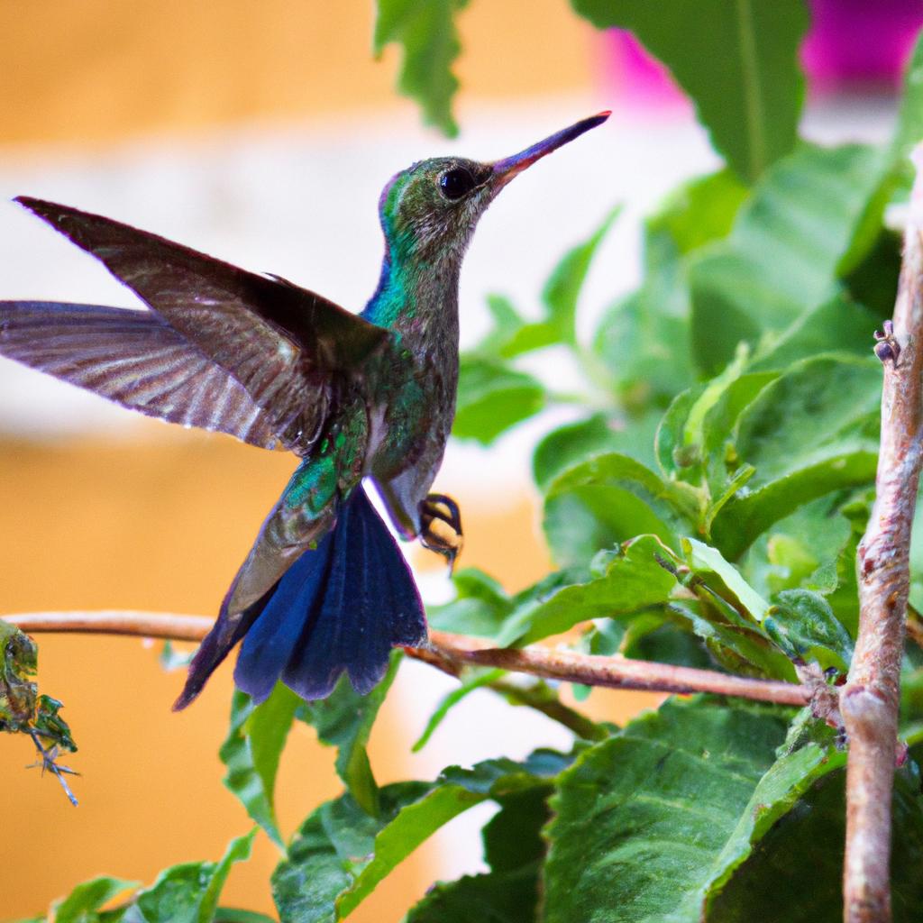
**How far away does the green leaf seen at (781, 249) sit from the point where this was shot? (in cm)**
~26.0 cm

